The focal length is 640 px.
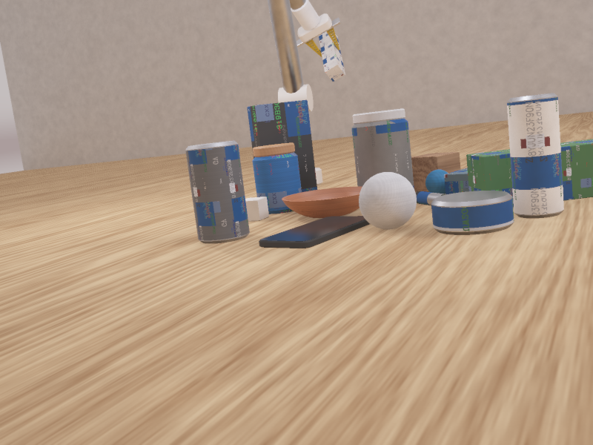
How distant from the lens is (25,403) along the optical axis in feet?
1.159

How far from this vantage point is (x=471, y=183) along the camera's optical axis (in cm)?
84.4

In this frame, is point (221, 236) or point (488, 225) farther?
point (221, 236)

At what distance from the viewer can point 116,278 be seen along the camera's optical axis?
65.4cm

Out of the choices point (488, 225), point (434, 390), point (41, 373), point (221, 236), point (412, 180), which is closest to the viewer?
point (434, 390)

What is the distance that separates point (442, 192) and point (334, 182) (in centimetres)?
42.2

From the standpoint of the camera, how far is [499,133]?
8.305 ft

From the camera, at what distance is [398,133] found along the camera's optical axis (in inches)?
37.00

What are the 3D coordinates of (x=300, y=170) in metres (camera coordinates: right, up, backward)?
(0.007, 0.087, -1.075)

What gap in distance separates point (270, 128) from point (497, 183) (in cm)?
40.1

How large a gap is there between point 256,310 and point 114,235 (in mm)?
545

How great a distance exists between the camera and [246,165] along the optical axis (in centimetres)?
236.5

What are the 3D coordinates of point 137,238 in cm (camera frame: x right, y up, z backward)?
(-22.6, -2.3, -90.8)

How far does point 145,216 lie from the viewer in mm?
1163

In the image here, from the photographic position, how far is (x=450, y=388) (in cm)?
31.0

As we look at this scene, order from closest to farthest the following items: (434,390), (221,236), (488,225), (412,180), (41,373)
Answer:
1. (434,390)
2. (41,373)
3. (488,225)
4. (221,236)
5. (412,180)

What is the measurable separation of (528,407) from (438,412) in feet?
0.128

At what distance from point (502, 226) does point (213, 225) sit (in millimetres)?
337

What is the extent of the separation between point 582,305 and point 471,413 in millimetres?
164

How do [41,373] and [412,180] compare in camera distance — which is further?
[412,180]

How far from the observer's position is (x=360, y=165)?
96.2cm

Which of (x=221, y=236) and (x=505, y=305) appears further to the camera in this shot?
(x=221, y=236)

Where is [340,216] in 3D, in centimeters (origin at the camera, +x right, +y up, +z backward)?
(5.7, 0.7, -82.9)
